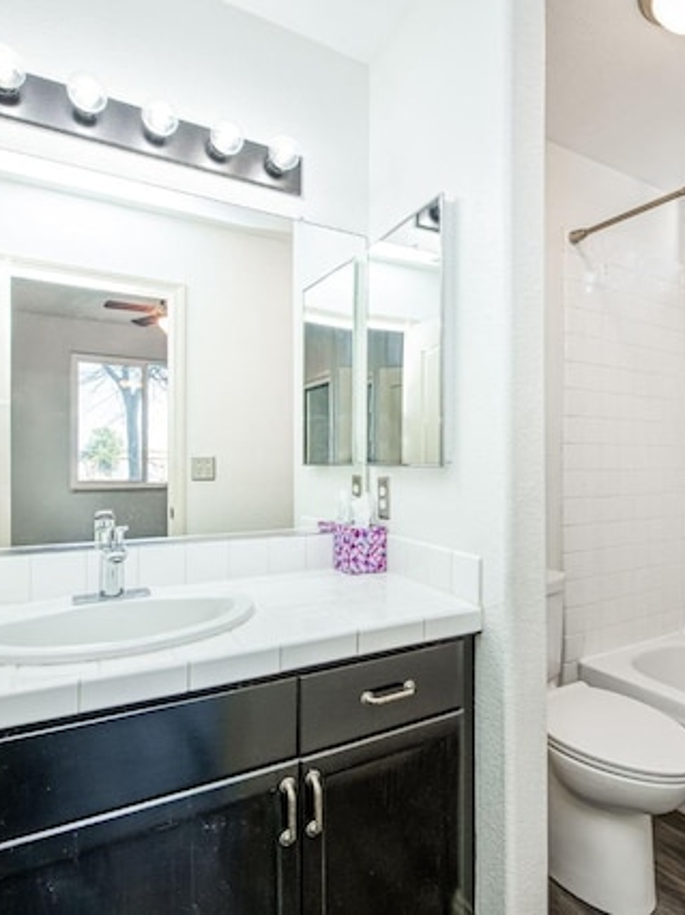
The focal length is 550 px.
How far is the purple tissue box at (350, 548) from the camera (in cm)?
161.4
